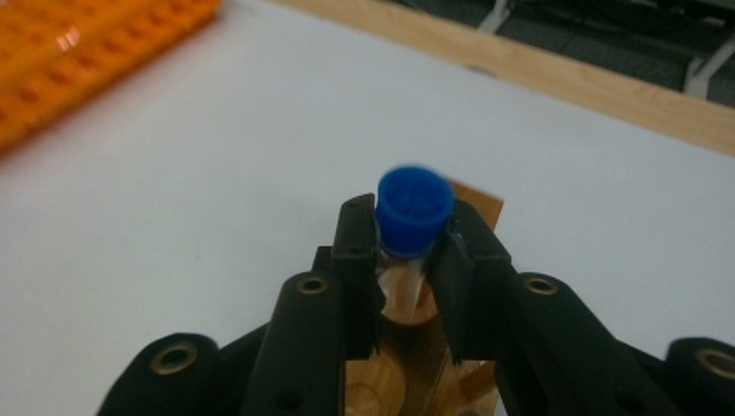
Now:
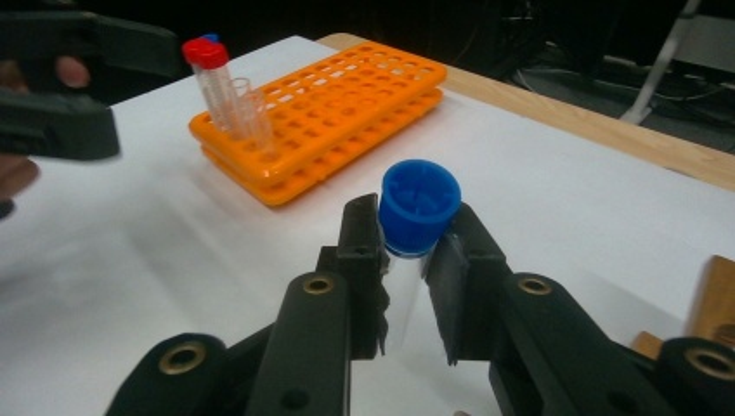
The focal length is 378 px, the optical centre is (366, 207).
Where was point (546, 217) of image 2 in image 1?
[328, 137]
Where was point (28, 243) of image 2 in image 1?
out of view
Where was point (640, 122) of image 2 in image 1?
[500, 25]
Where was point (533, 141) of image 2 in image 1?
[328, 48]
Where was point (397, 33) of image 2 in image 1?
out of view
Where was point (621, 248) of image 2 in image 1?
[401, 162]
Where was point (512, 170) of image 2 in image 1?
[298, 85]
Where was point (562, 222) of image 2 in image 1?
[344, 141]
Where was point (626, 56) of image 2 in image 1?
out of view
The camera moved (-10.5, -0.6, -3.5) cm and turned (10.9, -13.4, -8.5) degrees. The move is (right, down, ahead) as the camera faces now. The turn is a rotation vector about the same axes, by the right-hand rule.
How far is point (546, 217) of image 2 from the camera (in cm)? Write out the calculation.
Match in image 1: (328, 137)
Lens distortion: small
With the camera's turn undone = (328, 137) rotated by (-10.9, 13.4, 8.5) degrees = (422, 211)
Disparity in x = 422 − 546 = -124 px
Pixels from centre = 422 − 366 = 56 px
Depth = (focal length × move right − pixels from centre × move ahead) ÷ disparity = (378 × (-10.5) − 56 × (-3.5)) ÷ (-124) = (-3969 − (-196)) ÷ (-124) = -3773 ÷ (-124) = 30.4 cm
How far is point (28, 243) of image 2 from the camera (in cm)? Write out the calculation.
Match in image 1: out of view, so can't triangulate
Depth ≈ 30.6 cm
